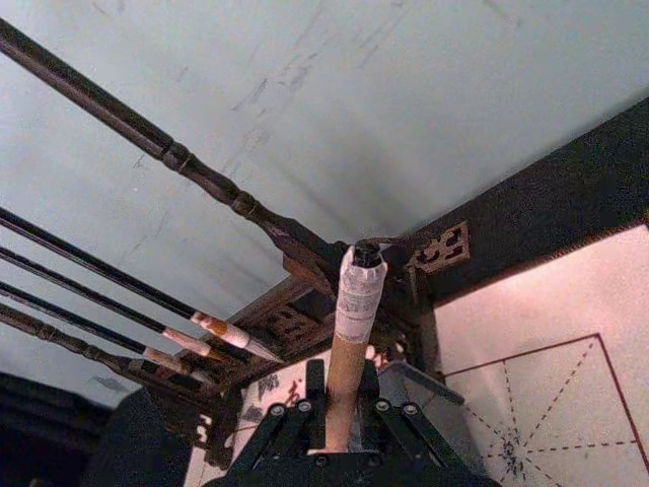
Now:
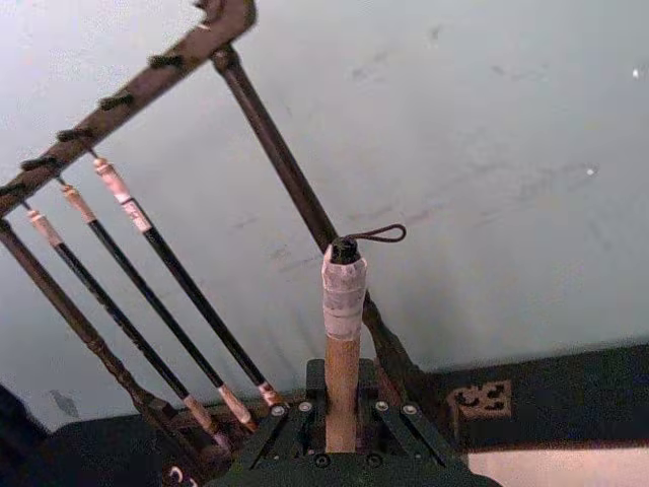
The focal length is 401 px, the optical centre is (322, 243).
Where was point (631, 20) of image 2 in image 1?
out of view
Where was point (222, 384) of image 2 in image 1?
[164, 327]
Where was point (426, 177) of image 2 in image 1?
[282, 25]
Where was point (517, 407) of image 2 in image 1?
[475, 245]
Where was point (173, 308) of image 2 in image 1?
[136, 270]
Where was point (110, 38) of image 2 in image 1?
out of view
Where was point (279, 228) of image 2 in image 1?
hidden
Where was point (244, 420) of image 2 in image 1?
[205, 353]
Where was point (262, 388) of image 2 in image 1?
[194, 319]
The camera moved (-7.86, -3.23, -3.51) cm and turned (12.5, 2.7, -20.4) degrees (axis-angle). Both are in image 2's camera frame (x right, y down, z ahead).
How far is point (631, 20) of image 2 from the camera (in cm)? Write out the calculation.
Match in image 1: out of view, so can't triangulate
Depth by eye ≈ 22.5 cm
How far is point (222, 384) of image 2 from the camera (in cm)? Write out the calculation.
Match in image 1: (164, 327)
Lens distortion: small
Corrected for the turn = (164, 327) rotated by (-12.5, -2.7, 20.4) degrees = (95, 354)
Parallax in x = 95 − 222 = -127 px
Pixels from centre = 95 − 322 = -227 px
Depth = (focal length × move right − pixels from centre × move ahead) / parallax = (401 × (-7.86) − (-227) × (-3.51)) / (-127) = (-3151.86 − 796.77) / (-127) = -3948.63 / (-127) = 31.1 cm
